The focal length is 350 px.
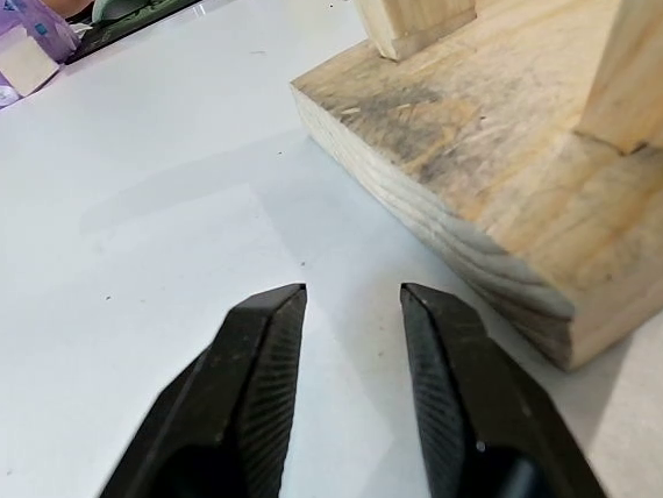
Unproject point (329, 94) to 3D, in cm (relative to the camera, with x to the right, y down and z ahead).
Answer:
(0.0, -6.5, 15.2)

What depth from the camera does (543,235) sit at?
0.076 meters

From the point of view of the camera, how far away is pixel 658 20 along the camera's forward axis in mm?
71

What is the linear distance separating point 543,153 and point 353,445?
8.9 centimetres

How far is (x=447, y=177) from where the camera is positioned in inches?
3.81

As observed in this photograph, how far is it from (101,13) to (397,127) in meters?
0.716

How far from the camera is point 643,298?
0.074 meters

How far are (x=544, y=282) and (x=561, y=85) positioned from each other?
0.238ft

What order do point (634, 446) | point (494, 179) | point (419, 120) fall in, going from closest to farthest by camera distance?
point (634, 446)
point (494, 179)
point (419, 120)

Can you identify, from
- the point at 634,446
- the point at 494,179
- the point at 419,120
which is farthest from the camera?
the point at 419,120

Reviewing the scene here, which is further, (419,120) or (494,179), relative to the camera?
(419,120)

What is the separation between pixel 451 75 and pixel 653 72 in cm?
6.9

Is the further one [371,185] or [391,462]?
[371,185]

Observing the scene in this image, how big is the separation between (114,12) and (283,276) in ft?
2.323

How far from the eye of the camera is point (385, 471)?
0.075 metres

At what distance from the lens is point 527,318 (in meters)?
0.081

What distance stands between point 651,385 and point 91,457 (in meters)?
0.144

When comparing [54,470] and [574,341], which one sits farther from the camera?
[54,470]

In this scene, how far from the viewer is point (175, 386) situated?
0.200ft

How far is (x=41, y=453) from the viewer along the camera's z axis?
10.6cm

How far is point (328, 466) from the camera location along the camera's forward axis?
0.260ft

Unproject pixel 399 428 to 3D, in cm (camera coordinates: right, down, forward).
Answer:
(1.6, 4.3, 8.1)

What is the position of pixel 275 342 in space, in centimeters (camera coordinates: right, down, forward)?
(-1.1, 1.9, 7.1)
